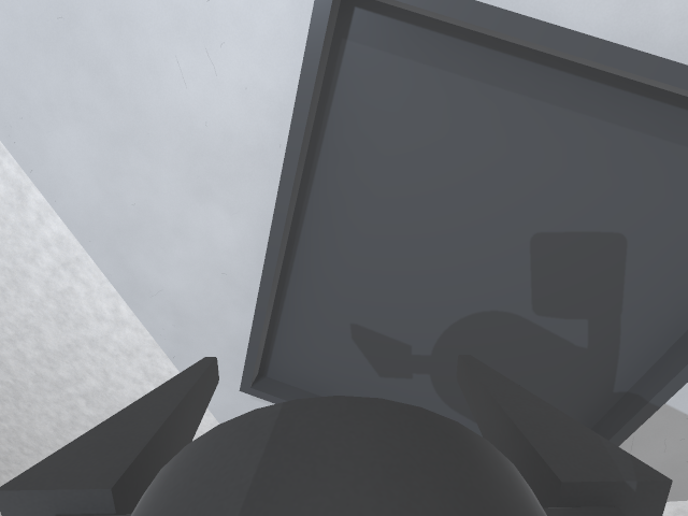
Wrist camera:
How much further away from here is the spot at (x=95, y=129) than the spot at (x=625, y=97)?
Something like 5.7 cm.

Roughly how far is the spot at (x=664, y=32) from the spot at (x=361, y=54) in the actual scene?
About 12.4 cm apart.

In this picture, how far from the camera is the spot at (x=664, y=32)?
Around 14.5 cm.

What depth does the camera see the tray at (x=477, y=216) at?
Looks like 18.8 cm.

